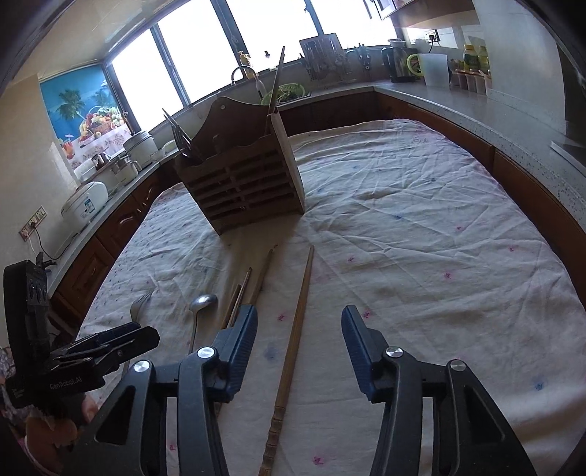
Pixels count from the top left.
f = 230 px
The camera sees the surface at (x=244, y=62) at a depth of 121.2 cm.
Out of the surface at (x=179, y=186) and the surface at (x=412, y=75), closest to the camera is the surface at (x=179, y=186).
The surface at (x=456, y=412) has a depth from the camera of 4.3 cm.
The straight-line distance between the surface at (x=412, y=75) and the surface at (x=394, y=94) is 45.3 cm.
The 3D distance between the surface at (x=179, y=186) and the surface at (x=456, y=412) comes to 71.7 cm.
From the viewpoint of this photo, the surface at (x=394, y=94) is 65.8 cm away.
